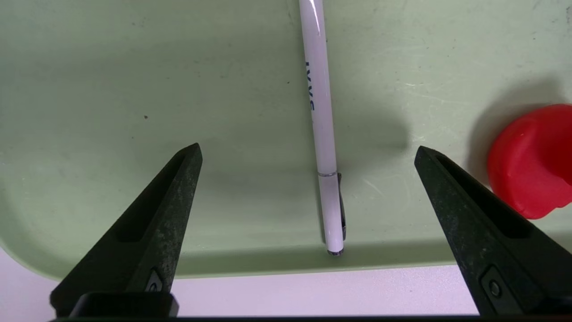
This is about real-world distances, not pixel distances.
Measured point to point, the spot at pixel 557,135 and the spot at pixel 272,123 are 0.114 meters apart.
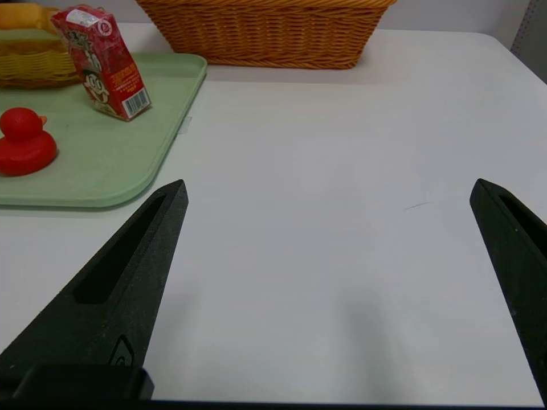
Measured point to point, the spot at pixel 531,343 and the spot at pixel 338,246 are 0.156 meters apart.
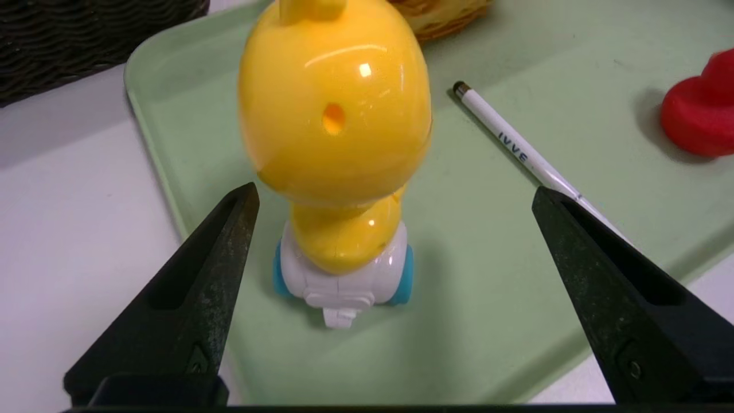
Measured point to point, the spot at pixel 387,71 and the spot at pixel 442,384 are 0.126 meters apart.
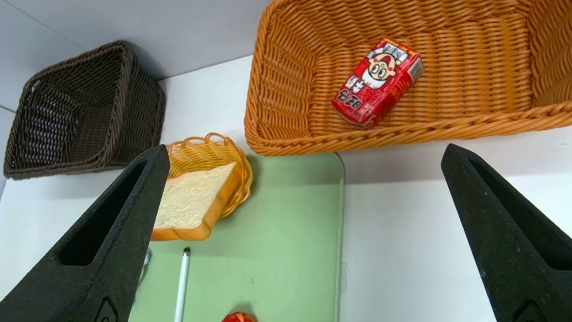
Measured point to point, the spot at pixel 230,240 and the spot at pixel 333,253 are 0.134 meters apart.
